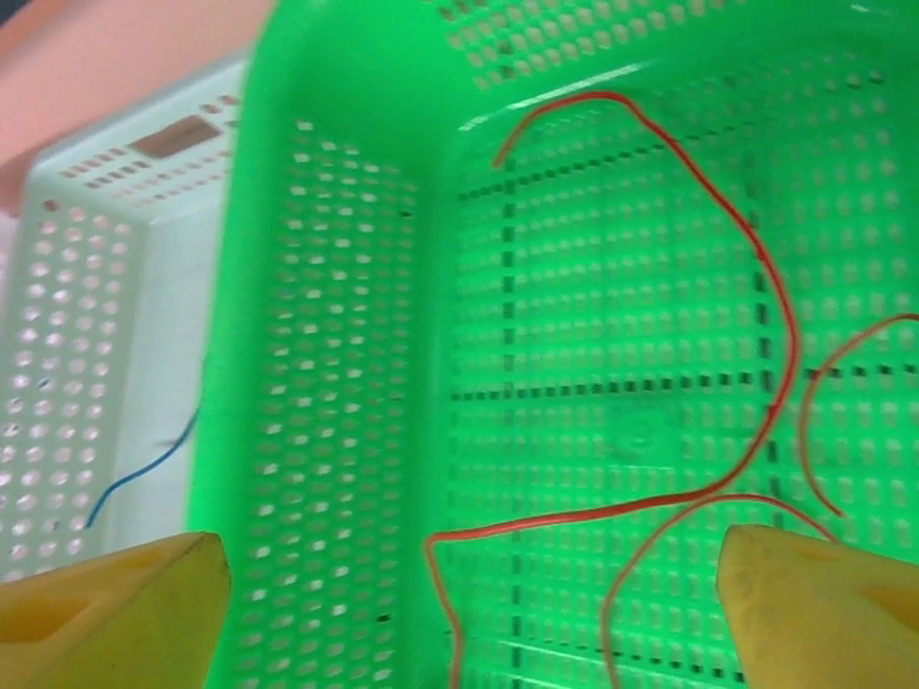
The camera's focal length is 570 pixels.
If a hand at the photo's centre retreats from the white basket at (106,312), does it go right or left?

right

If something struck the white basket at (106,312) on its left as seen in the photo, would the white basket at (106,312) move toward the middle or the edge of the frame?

the middle

